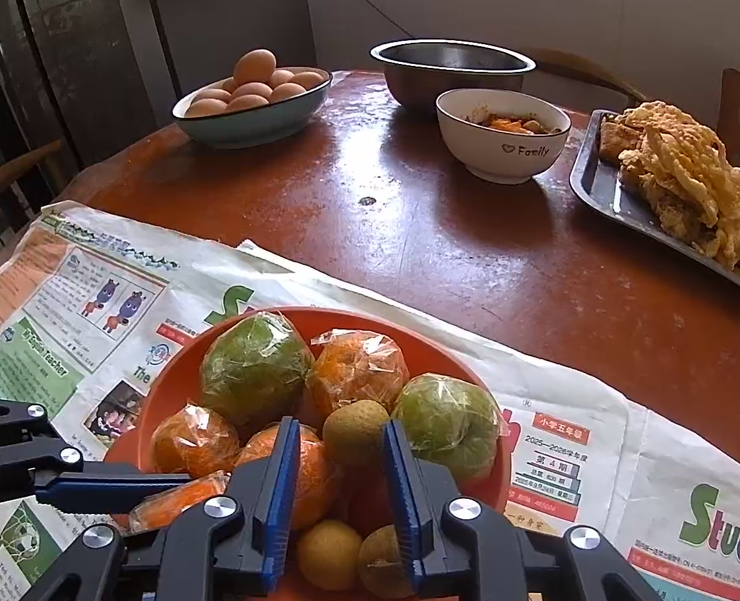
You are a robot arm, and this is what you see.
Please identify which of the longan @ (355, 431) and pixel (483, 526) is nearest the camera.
Pixel (483, 526) is closer to the camera.

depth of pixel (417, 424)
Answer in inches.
Roughly 5.0 in from the viewpoint.

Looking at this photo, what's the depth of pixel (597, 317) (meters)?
I'd estimate 0.217 m.

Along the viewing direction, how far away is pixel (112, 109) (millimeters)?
The depth is 711 mm.

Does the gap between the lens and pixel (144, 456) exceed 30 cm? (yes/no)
No

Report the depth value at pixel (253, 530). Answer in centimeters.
Estimated at 7.1 cm.

